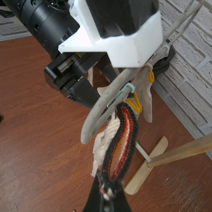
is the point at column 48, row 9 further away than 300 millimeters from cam Nope
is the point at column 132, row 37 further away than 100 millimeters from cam Nope
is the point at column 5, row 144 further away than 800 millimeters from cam Nope
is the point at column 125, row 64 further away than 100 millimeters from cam Nope
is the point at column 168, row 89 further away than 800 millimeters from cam Nope
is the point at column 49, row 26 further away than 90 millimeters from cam Yep
